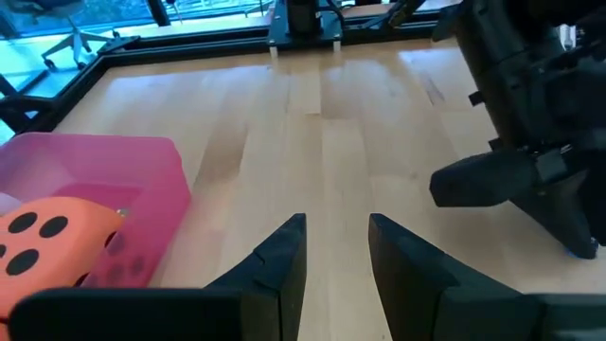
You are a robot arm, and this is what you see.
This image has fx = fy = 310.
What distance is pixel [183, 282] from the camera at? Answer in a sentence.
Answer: I'd estimate 26.5 centimetres.
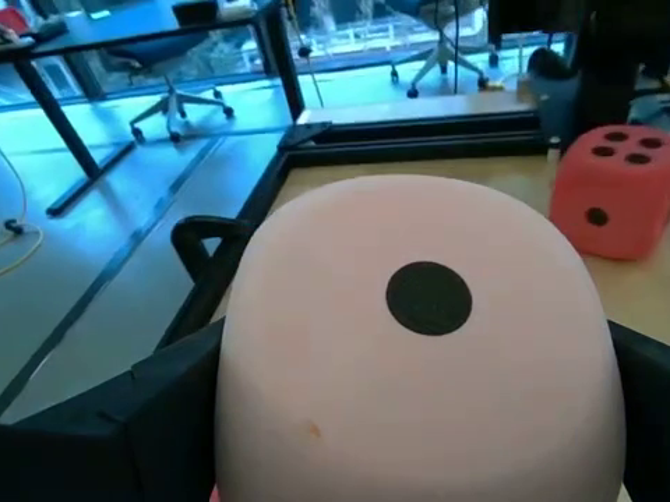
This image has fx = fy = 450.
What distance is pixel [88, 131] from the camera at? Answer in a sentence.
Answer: I'd estimate 275.6 centimetres.
